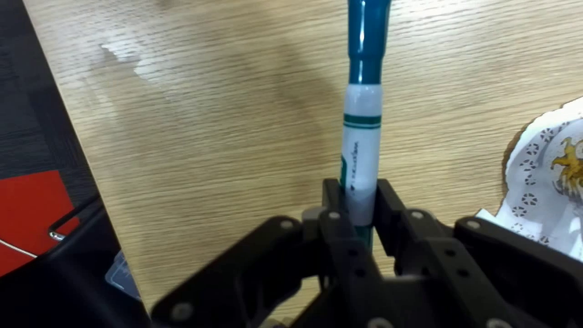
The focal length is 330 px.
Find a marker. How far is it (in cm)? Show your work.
Pixel: (361, 97)
Endpoints: (343, 121), (380, 123)
Span in pixels = √((380 − 343)² + (123 − 121)²) = 37 px
Physical span ≈ 1.6 cm
Distance from the camera = focal length × physical span / span in pixels = 330 × 1.6 / 37 = 14.3 cm
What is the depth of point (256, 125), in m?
0.323
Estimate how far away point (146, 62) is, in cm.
31.0
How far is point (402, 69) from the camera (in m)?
0.301
